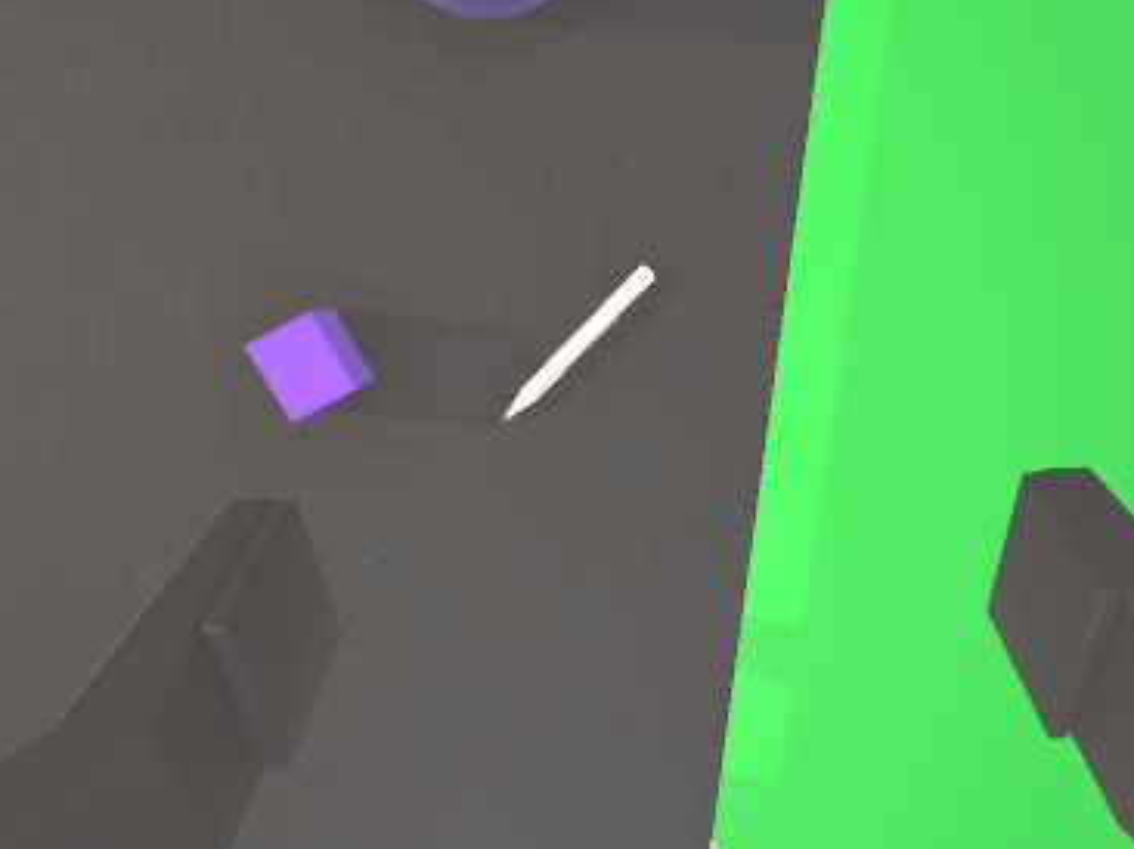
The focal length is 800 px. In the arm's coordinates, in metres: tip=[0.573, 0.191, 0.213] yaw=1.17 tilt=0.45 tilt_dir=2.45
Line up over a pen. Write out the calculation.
Pen: at (580, 339)
Spot straight below the gripper: (570, 356)
Offset right in the picture ≈ 0.004 m
Offset up in the picture ≈ 0.007 m
Picture right, in the arm's axes = (cos(yaw), sin(yaw)) = (cos(1.17), sin(1.17)) = (0.390, 0.921)
Picture up, in the arm's axes = (-sin(yaw), cos(yaw)) = (-0.921, 0.390)
Move = offset right × picture right + offset up × picture up = 0.004 × (0.390, 0.921) + 0.007 × (-0.921, 0.390) = (-0.005, 0.006) m
Target = tip + move = (0.573, 0.191) + (-0.005, 0.006) = (0.568, 0.197) m
Distance to move = √((-0.005)² + 0.006²) = 0.008 m
Lined up before the move (within 0.02 m)? 0.008 < 0.02, so yes
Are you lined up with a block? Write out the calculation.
Block: at (311, 364)
Spot straight below the gripper: (570, 356)
Offset right in the picture ≈ -0.101 m
Offset up in the picture ≈ 0.004 m
Picture right, in the arm's axes = (cos(yaw), sin(yaw)) = (cos(1.17), sin(1.17)) = (0.390, 0.921)
Picture up, in the arm's axes = (-sin(yaw), cos(yaw)) = (-0.921, 0.390)
Move = offset right × picture right + offset up × picture up = -0.101 × (0.390, 0.921) + 0.004 × (-0.921, 0.390) = (-0.043, -0.091) m
Target = tip + move = (0.573, 0.191) + (-0.043, -0.091) = (0.530, 0.100) m
Distance to move = √((-0.043)² + (-0.091)²) = 0.101 m
Lined up (within 0.02 m)? 0.101 ≥ 0.02, so no
